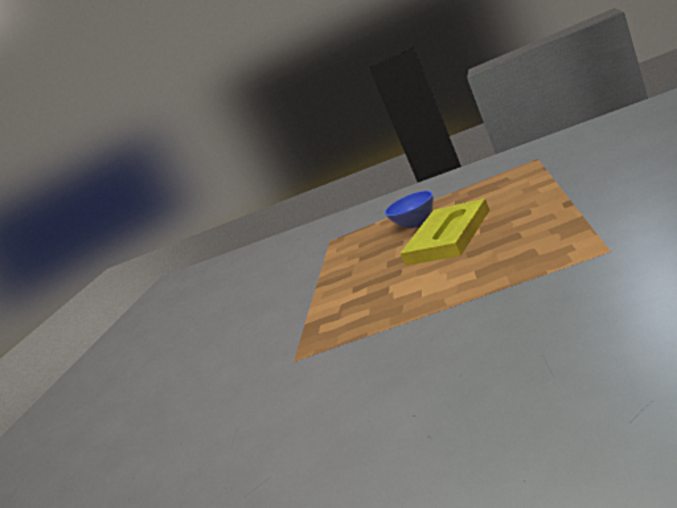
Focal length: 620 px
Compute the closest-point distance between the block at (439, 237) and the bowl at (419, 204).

0.9 centimeters

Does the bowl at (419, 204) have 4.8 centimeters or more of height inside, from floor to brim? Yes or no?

no

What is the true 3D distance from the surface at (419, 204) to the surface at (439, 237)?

15.7 centimeters

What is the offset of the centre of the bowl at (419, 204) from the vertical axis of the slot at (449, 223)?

12.7 centimeters

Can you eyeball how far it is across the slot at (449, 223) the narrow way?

2.9 centimeters

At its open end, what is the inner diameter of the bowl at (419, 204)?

7.8 centimeters

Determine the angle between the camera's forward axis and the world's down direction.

72°

